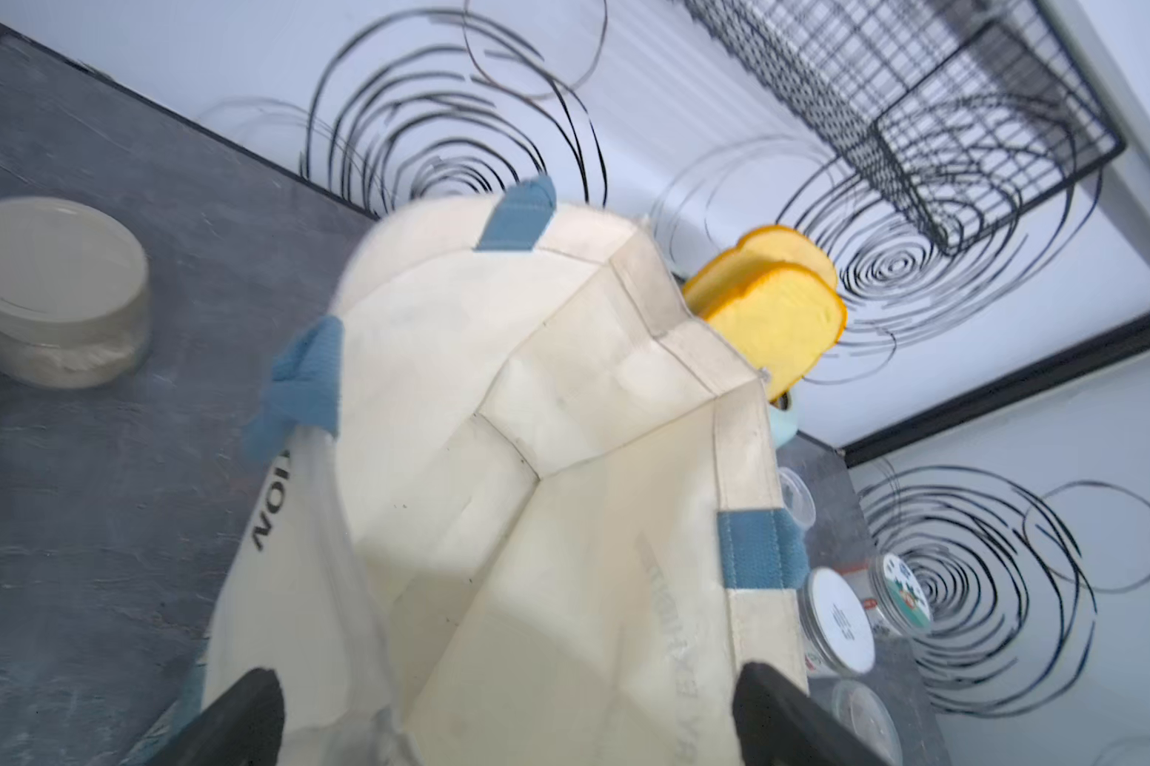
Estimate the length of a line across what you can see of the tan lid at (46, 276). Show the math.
Actual size ≈ 8.0 cm
Opposite edges: (40, 344), (53, 199)
Size in the image = √((53 − 40)² + (344 − 199)²) = 146 px
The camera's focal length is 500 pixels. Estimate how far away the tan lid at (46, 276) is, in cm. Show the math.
Distance = focal length × actual size / size in the image = 500 × 8.0 / 146 = 27.4 cm
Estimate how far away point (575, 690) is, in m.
0.287
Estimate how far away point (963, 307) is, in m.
0.609
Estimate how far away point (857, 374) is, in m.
0.712
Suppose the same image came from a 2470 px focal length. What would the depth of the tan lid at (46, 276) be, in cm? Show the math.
Distance = focal length × actual size / size in the image = 2470 × 8.0 / 146 = 135.3 cm
